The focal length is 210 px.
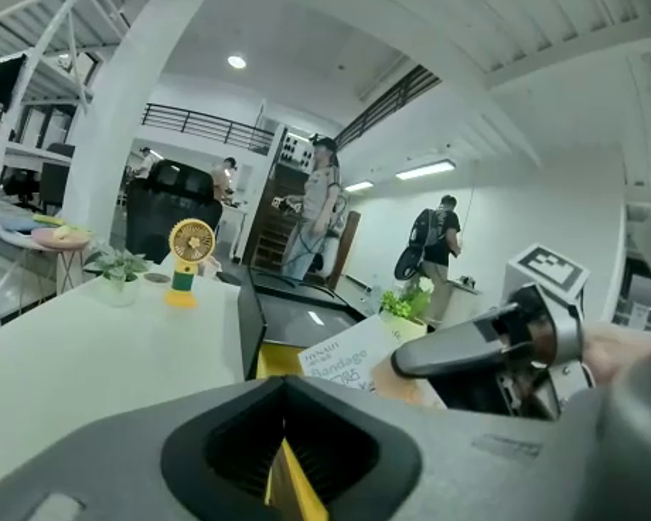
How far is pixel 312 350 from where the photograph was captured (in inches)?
7.96

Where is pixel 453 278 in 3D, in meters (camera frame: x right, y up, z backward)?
(1.802, -0.229, -2.860)

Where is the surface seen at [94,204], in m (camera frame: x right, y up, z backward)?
(-1.248, 0.340, -0.750)

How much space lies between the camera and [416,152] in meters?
3.342

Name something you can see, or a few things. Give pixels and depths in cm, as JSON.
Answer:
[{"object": "bandage box", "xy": [341, 358], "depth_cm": 18.9}]

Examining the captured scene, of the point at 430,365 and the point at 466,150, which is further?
the point at 466,150

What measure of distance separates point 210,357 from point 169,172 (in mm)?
1062

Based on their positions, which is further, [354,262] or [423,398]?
[354,262]

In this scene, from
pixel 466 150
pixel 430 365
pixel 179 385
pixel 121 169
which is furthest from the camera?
pixel 466 150

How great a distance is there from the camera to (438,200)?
11.369 feet

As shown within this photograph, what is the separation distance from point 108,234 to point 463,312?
132.57 inches

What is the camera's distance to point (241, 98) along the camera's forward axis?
19.578 ft

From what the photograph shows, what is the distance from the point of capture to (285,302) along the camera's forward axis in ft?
1.124

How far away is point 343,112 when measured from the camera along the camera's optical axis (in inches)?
260.24

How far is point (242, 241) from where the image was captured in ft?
9.500

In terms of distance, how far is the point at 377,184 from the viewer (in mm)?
5294

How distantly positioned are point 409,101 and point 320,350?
148.34 inches

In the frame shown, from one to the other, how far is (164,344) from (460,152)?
387.8 centimetres
